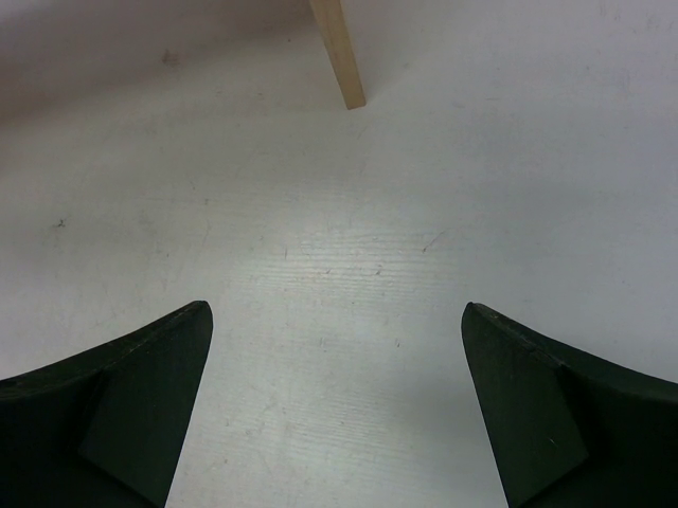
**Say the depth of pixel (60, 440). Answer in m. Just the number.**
0.070

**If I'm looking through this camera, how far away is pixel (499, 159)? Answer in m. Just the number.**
0.295

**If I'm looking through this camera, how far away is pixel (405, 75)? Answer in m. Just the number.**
0.316

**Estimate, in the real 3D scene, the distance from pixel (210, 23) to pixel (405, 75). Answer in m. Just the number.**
0.177

